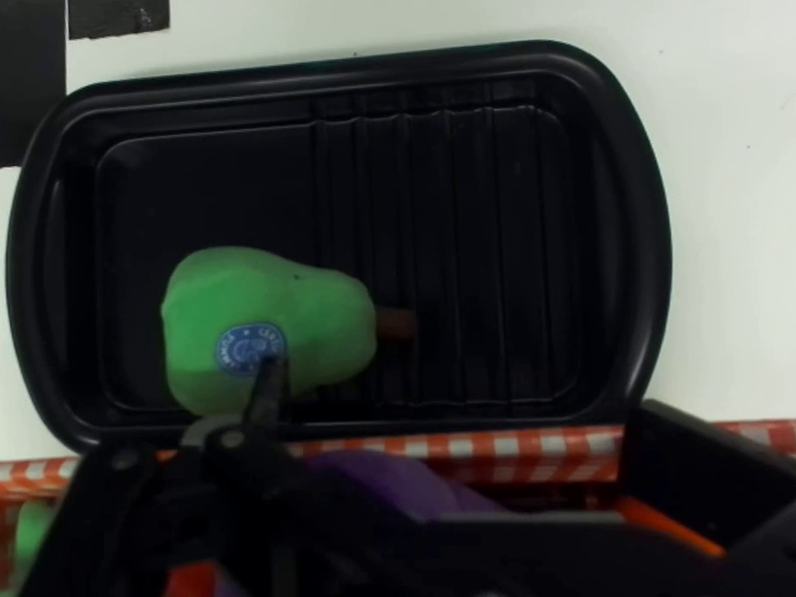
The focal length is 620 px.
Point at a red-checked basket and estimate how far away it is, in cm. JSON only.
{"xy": [543, 446], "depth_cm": 14.5}
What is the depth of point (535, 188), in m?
0.253
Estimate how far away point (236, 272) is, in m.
0.205
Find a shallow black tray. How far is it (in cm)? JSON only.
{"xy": [197, 187], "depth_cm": 27.5}
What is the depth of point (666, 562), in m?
0.084
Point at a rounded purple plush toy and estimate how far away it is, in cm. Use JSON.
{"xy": [408, 483], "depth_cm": 14.7}
